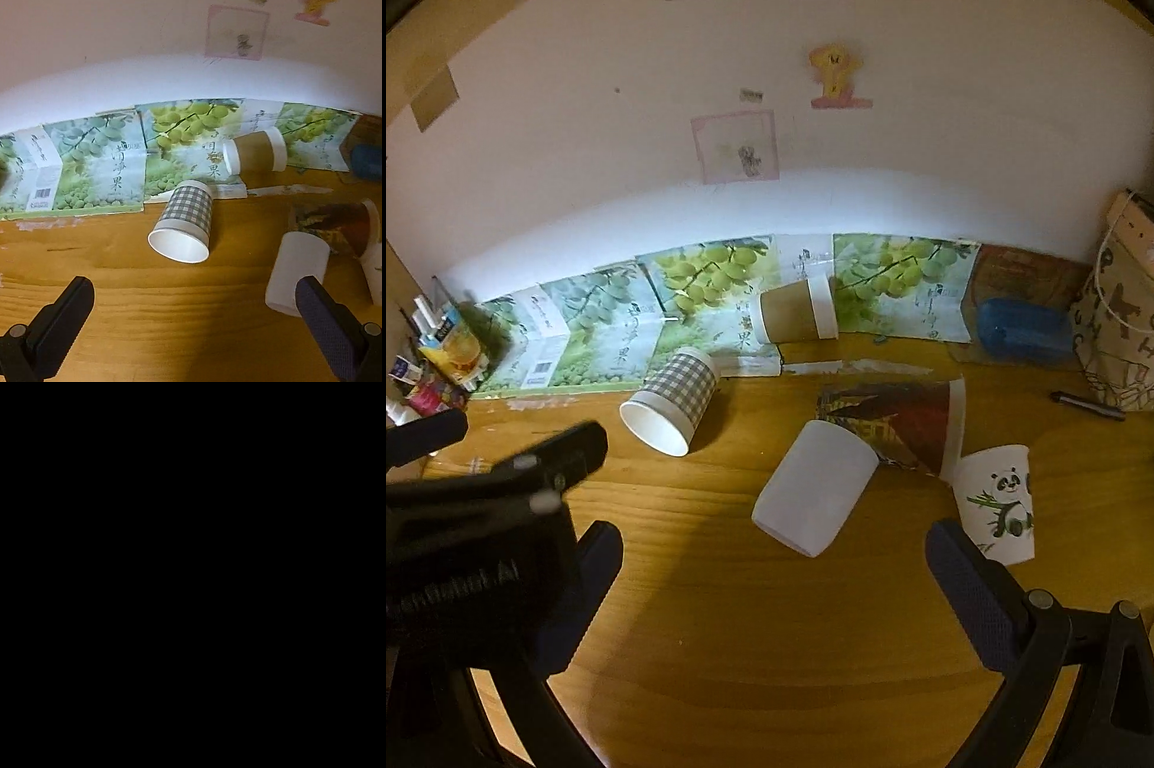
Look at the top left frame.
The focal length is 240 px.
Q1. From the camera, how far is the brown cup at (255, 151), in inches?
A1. Depth: 12 inches.

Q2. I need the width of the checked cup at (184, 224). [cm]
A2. Something like 6 centimetres.

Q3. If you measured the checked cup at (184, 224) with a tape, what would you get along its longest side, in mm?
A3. Roughly 98 millimetres.

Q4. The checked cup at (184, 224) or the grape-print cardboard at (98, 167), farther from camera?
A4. That's the grape-print cardboard.

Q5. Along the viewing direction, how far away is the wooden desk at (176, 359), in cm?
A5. About 24 centimetres.

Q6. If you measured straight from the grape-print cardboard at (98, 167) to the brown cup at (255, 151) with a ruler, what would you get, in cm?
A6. Close to 25 centimetres.

